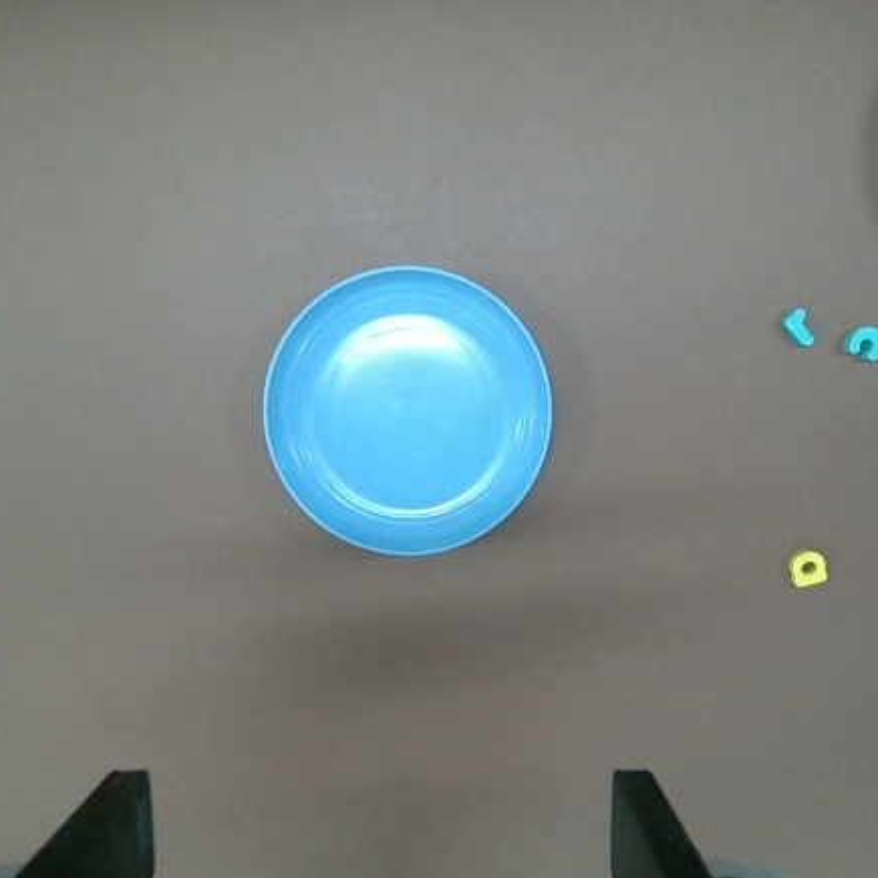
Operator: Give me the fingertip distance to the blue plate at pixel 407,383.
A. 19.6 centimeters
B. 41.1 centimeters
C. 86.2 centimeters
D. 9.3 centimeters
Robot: B.
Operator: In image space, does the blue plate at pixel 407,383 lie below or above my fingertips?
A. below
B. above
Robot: B.
